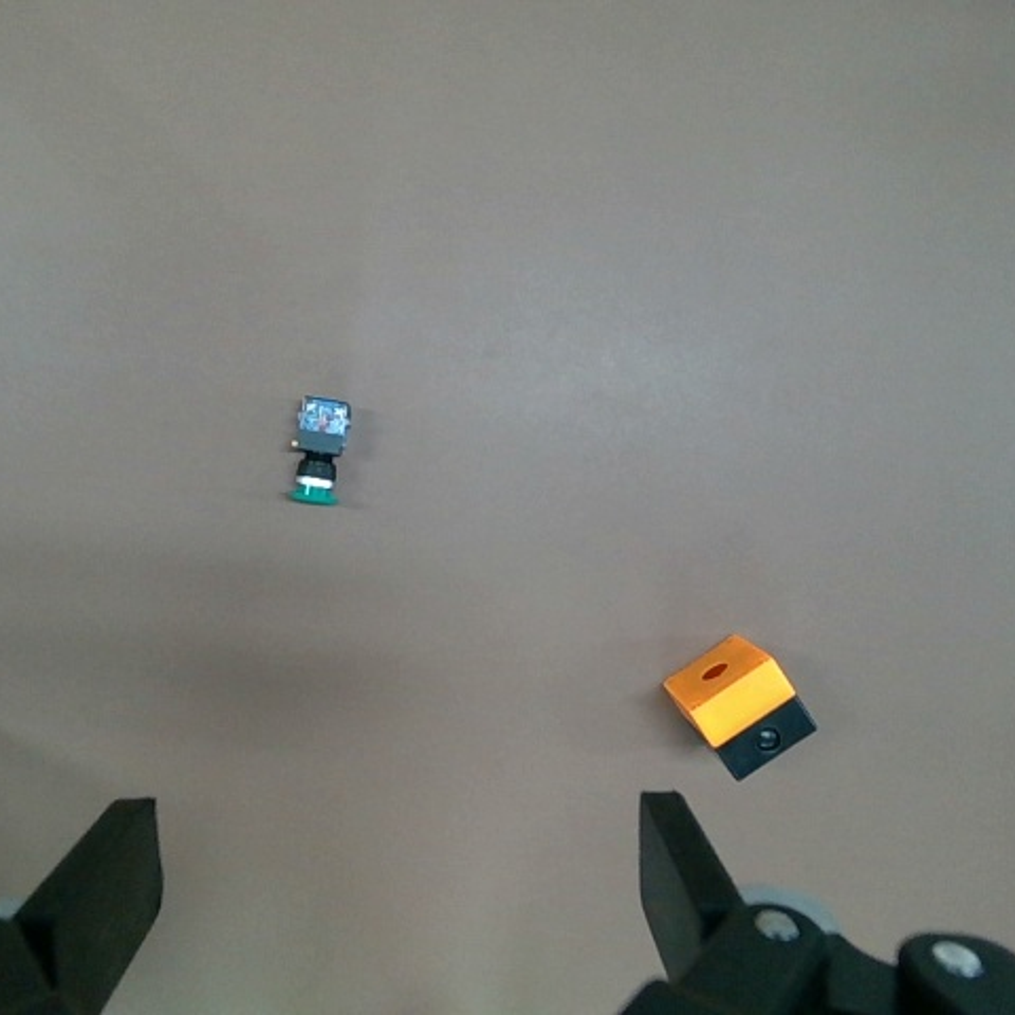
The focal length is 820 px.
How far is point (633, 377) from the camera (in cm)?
63.5
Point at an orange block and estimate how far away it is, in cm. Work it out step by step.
Position in the image: (732, 686)
Edge pixels: (685, 718), (773, 659)
Size in pixels = √((773 − 685)² + (718 − 659)²) = 106 px
True size ≈ 7.6 cm
Depth = focal length × true size / size in pixels = 820 × 7.6 / 106 = 58.8 cm
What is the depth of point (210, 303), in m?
0.62
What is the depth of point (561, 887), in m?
0.67
